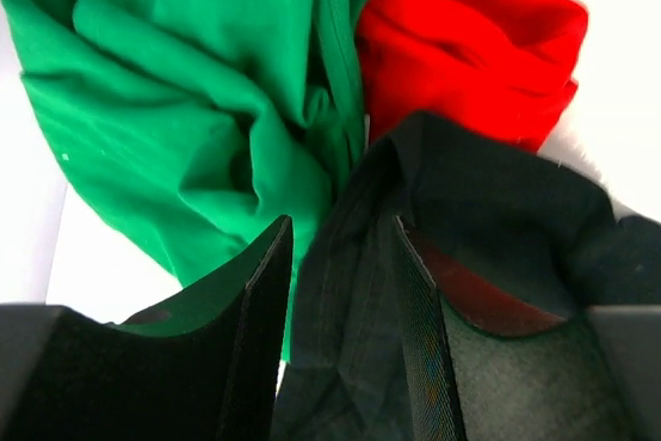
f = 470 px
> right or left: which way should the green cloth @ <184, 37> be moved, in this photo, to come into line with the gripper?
right
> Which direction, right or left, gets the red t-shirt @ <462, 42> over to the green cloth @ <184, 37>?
left
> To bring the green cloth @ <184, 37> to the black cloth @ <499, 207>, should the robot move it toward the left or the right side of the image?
right
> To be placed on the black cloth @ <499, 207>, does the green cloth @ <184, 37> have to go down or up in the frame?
down
